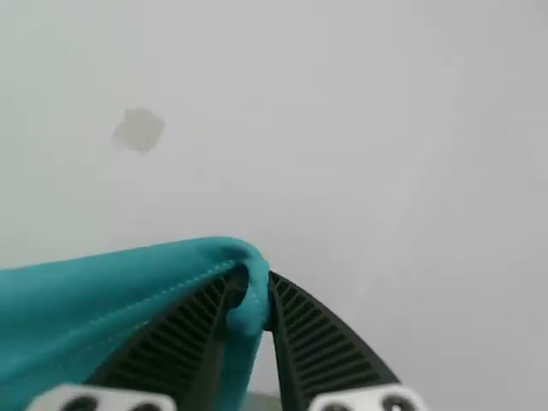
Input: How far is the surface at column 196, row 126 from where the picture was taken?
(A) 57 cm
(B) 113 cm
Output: A
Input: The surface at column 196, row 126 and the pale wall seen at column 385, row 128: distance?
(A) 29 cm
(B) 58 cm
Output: A
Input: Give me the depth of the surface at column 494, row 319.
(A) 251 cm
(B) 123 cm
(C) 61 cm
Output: C
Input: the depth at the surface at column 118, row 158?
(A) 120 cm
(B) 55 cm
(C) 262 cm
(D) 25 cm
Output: B
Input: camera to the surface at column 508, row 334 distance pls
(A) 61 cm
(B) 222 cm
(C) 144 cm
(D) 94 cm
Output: A
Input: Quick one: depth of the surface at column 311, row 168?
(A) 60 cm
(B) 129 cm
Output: A
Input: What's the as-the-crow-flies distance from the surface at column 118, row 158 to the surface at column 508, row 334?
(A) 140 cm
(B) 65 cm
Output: B
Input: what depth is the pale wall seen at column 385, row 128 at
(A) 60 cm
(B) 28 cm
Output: A
